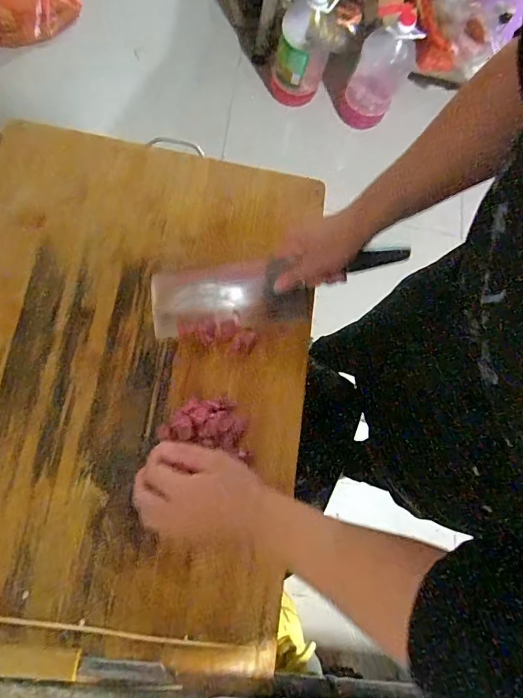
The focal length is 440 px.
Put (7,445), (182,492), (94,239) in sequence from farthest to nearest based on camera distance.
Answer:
1. (94,239)
2. (7,445)
3. (182,492)

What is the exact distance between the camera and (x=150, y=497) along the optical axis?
41.1cm

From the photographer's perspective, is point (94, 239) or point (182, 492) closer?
point (182, 492)

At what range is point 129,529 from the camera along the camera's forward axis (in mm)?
444

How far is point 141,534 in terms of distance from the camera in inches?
17.43

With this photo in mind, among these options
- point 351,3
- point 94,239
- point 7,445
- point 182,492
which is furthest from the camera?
point 351,3

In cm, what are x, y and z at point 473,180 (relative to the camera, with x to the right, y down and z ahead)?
(20.5, -16.4, 42.3)

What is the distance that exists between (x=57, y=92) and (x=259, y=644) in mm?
1682

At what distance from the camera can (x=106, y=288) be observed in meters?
0.490

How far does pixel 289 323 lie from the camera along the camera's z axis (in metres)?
0.500

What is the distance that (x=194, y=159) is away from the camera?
532 millimetres

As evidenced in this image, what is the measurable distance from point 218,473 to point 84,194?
35.3 cm

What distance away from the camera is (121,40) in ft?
4.765

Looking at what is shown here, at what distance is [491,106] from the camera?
0.387m

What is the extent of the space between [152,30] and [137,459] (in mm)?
1679

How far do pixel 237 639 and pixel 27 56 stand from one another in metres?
1.629

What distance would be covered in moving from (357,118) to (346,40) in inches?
8.72

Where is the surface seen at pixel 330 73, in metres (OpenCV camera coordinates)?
(0.214, -0.859, 1.341)

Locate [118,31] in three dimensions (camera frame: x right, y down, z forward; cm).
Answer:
(-48.3, -107.1, 144.1)

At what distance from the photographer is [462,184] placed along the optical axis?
42.7 cm

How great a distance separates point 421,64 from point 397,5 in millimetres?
173

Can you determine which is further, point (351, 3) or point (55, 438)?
point (351, 3)
